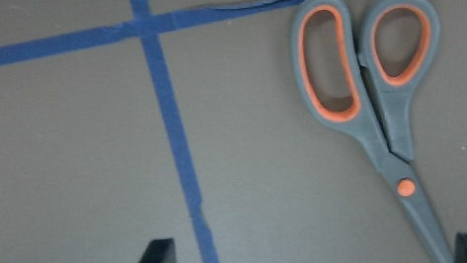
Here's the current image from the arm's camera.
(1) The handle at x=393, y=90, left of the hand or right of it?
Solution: Right.
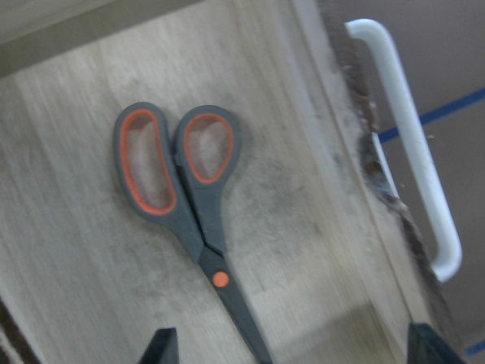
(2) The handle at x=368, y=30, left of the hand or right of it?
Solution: Right.
